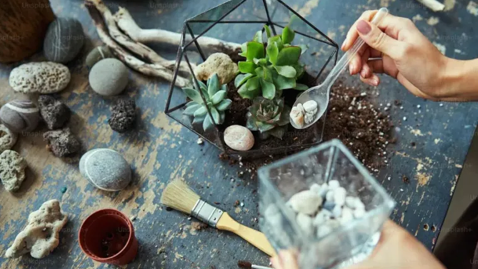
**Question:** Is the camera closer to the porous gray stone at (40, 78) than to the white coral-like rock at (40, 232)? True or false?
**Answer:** false

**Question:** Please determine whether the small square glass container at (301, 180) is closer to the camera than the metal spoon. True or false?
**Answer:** true

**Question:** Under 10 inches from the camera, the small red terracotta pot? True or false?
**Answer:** false

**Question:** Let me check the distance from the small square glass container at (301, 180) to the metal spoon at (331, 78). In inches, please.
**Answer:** roughly 6.6 inches

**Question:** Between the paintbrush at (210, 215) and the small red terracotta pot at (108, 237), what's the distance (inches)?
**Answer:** roughly 5.0 inches

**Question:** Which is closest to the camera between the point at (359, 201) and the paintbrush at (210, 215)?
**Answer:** the point at (359, 201)

